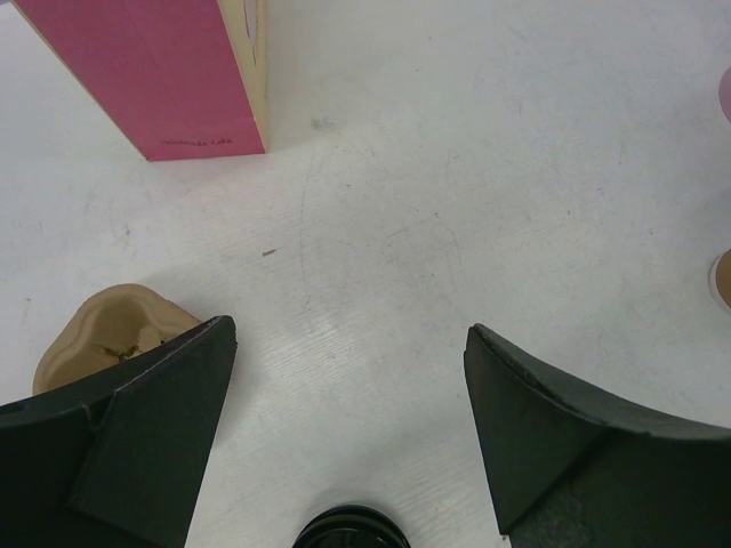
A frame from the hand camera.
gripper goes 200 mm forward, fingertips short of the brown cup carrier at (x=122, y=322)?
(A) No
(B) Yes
A
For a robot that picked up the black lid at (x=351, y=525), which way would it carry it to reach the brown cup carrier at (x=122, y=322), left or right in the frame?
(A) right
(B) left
B
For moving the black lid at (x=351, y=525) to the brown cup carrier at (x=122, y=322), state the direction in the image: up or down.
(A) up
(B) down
A
